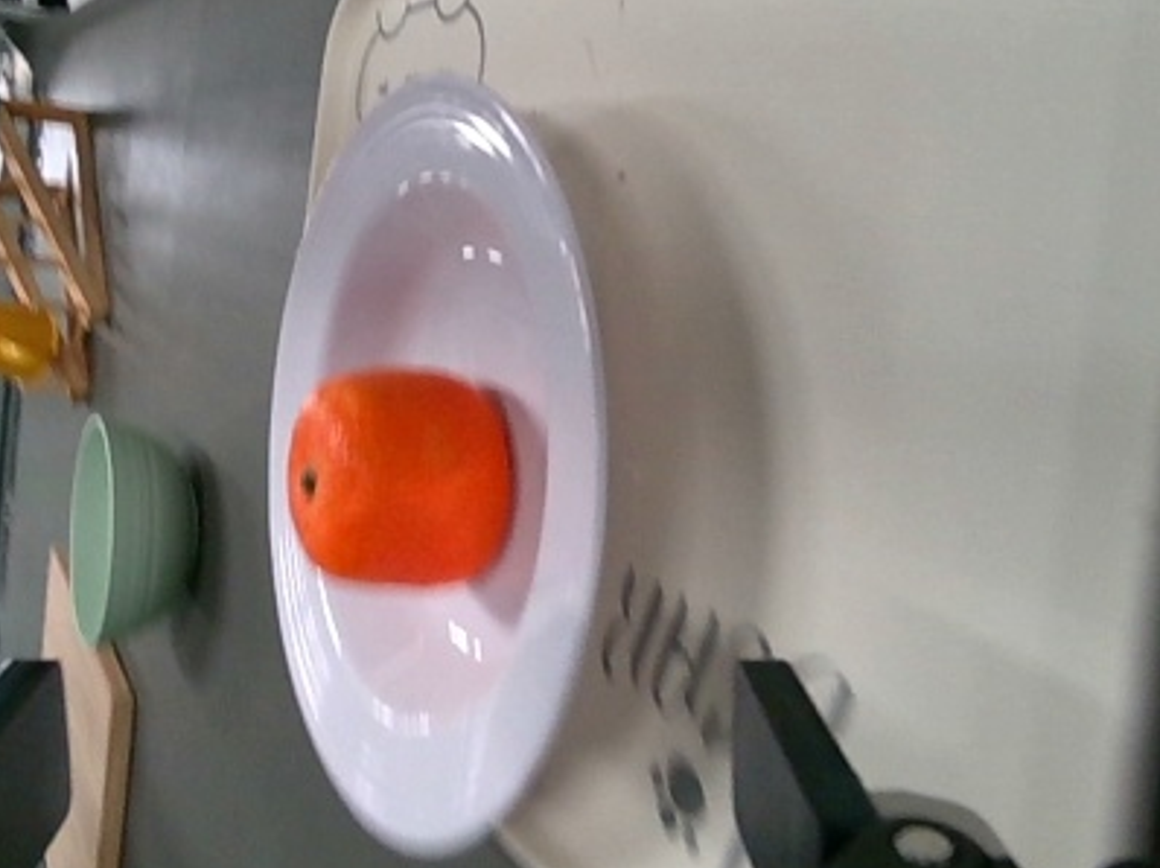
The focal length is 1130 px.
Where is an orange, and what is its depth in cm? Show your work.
Position in the image: (400, 476)
Opposite edges: (287, 477), (514, 477)
Span in the image = 514 - 287 = 227 px
True span: about 6.7 cm
Distance from the camera = focal length * true span / span in the image = 1130 * 6.7 / 227 = 33.4 cm
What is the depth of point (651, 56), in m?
0.30
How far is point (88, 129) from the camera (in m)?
1.13
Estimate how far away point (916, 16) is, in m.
0.22
